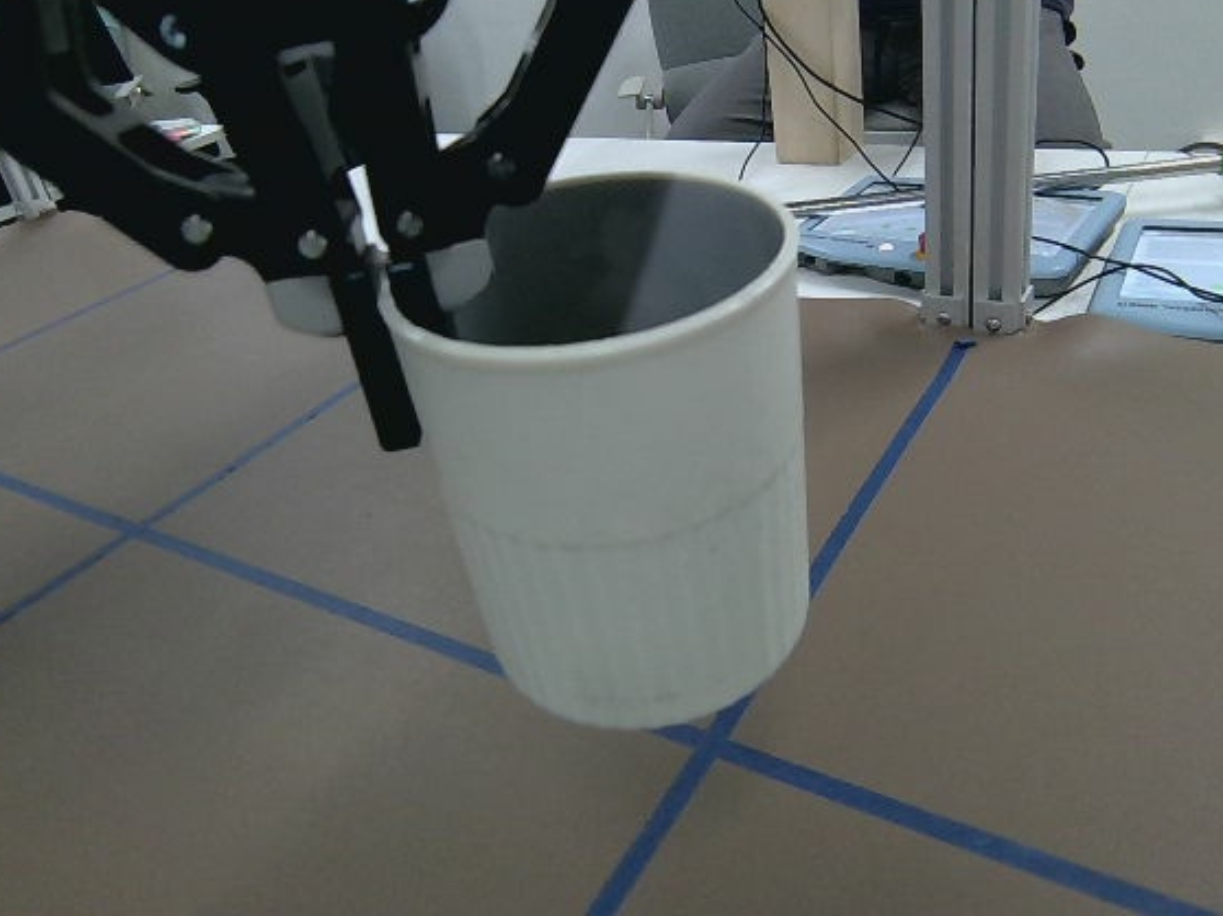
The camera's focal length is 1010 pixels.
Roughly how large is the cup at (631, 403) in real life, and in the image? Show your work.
Physical span ≈ 13.3 cm
Edge pixels: (561, 185), (728, 702)
Span in pixels = √((728 - 561)² + (702 - 185)²) = 543 px
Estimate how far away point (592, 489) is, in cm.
20.3
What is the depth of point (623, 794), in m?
0.393
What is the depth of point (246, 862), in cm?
38.8
